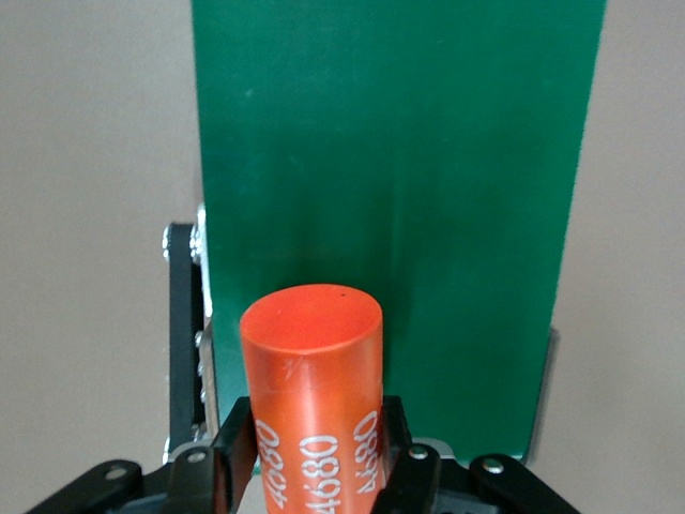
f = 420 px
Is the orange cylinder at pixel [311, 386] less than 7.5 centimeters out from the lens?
no
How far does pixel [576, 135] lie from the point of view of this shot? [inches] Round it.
6 inches
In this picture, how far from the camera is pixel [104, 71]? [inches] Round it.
8 inches
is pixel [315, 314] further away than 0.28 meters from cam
no
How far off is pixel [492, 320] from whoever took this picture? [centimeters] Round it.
18 centimeters
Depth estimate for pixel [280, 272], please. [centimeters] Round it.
17 centimeters
